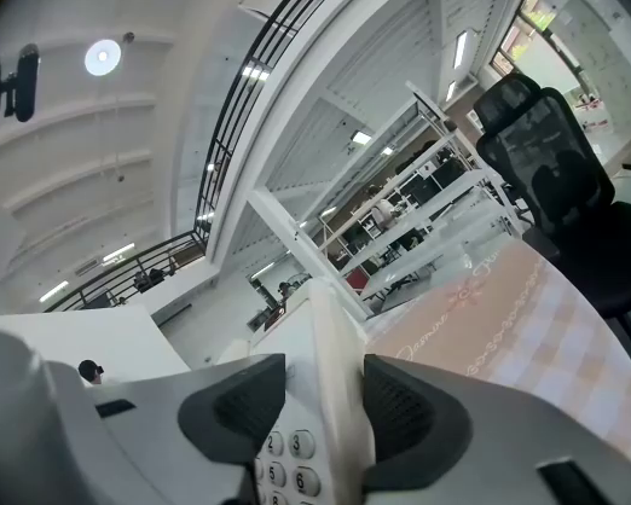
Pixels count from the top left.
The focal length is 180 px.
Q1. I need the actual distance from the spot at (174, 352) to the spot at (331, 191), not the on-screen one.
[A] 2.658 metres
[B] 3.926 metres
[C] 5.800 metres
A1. A

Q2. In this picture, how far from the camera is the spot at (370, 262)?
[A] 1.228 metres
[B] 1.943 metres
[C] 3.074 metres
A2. C

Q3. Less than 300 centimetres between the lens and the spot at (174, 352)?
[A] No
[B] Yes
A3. B

